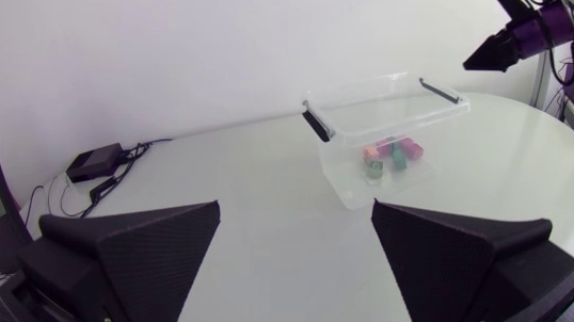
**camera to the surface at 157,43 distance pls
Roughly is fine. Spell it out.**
Five hundred seventy-four millimetres

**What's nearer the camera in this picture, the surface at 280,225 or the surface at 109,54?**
The surface at 280,225

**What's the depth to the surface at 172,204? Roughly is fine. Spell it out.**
Five hundred six millimetres

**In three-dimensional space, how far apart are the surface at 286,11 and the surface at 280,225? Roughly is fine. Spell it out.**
Five hundred fifty millimetres

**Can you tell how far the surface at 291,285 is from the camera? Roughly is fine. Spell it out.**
Three hundred twenty-eight millimetres

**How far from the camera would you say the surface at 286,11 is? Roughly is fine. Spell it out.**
Five hundred seventy-six millimetres

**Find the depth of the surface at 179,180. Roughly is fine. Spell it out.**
Five hundred seventy-four millimetres

